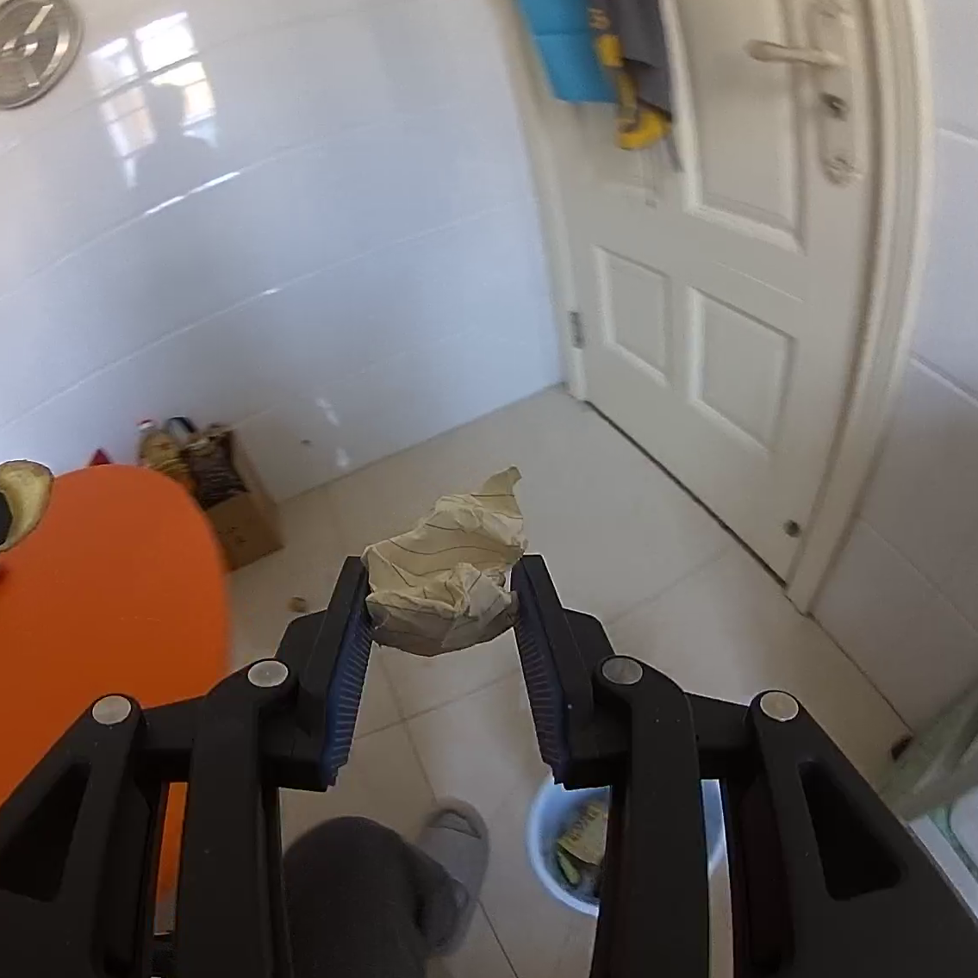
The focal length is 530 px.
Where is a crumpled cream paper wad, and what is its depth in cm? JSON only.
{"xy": [451, 571], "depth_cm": 11.5}
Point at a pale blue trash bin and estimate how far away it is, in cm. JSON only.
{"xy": [581, 843], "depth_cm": 56.4}
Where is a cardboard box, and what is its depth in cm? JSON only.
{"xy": [245, 515], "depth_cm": 115.3}
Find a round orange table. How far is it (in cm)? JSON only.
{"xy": [107, 601], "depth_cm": 31.2}
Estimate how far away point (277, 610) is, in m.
1.109
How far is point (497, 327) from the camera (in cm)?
135.0
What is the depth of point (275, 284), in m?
1.095
